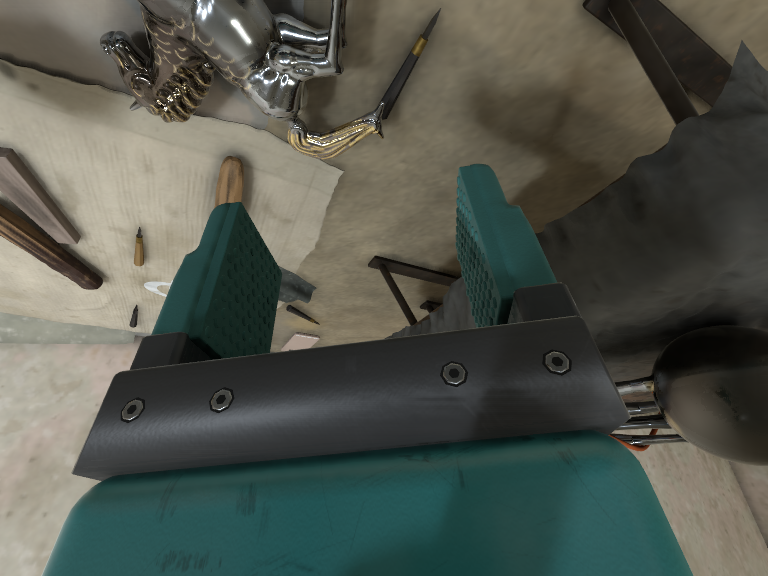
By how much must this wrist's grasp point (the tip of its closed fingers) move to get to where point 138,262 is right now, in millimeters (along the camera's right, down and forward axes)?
(-407, -21, 472)

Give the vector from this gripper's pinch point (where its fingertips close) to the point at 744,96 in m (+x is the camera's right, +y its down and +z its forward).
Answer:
(0.176, -0.066, 0.035)

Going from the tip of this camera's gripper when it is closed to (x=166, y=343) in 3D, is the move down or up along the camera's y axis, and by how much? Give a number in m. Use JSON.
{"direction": "down", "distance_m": 0.035}

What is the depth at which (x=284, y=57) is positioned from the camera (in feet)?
0.92

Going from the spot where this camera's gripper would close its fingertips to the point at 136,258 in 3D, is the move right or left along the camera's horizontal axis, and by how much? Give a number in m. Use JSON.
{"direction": "left", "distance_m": 0.404}

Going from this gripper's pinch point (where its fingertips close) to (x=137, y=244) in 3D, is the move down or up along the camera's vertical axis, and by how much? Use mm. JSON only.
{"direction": "up", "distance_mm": 47}

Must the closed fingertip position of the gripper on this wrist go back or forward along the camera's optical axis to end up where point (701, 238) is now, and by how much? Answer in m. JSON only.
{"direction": "forward", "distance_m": 0.044}

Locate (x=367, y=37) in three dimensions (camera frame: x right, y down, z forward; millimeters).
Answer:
(-15, -229, 324)

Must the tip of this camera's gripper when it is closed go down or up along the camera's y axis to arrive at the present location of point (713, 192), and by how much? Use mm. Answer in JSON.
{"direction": "up", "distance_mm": 23}

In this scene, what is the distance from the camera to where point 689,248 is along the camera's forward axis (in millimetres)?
179

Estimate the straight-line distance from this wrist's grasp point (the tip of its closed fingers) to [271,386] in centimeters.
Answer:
7.6

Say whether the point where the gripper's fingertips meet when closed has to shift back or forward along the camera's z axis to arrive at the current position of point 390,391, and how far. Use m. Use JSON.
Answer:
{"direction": "back", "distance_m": 0.067}

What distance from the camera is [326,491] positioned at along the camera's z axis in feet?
0.18

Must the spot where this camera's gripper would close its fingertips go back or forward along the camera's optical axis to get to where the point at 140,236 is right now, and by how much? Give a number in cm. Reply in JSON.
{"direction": "forward", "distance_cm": 42.2}

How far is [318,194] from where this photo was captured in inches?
19.35

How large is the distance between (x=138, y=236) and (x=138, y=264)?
7.7cm

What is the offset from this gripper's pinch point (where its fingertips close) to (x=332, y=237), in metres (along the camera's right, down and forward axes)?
(-0.075, -0.060, 0.452)

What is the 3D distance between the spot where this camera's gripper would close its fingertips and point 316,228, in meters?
0.44
